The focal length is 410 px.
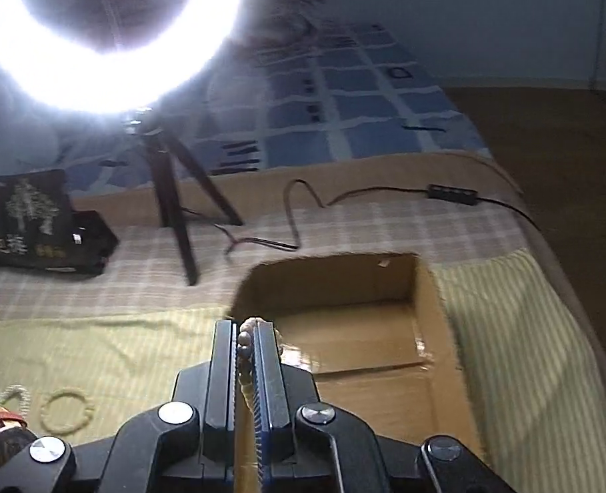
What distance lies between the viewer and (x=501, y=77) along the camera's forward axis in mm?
1616

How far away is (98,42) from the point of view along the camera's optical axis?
1.075 feet

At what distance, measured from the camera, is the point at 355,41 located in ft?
4.006

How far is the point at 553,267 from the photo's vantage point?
434 mm

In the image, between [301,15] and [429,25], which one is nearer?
[301,15]

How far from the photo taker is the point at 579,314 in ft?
1.230

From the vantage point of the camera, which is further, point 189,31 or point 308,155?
point 308,155

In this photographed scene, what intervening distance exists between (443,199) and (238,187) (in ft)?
0.978

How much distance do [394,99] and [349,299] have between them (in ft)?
1.922

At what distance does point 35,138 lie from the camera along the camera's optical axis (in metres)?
0.884

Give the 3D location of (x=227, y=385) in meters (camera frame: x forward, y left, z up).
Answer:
(0.090, 0.017, -0.032)

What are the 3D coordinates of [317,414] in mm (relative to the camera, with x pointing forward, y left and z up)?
(80, -4, -34)

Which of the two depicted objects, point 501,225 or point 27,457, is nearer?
point 27,457

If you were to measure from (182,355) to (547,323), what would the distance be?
0.370 meters

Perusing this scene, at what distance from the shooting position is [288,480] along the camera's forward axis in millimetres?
67

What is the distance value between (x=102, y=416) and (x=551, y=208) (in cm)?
114.4

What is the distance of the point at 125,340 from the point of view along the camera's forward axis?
15.73 inches

